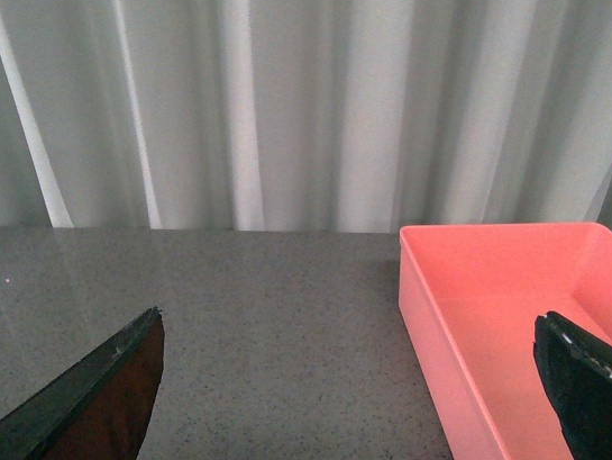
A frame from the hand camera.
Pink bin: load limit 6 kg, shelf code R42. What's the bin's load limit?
The bin's load limit is 6 kg.
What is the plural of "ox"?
The plural of "ox" is "oxen".
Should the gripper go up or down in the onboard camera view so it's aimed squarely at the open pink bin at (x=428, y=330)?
Down, in its own frame.
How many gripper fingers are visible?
Two gripper fingers are visible.
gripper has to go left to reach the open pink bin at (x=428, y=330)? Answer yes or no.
No
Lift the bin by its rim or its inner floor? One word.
Rim
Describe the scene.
A dark grey speckled surface stretches back to a pale grey curtain hanging in folds. An empty, open pink container stands on the right. Two dark gripper fingers reach in from the lower corners.
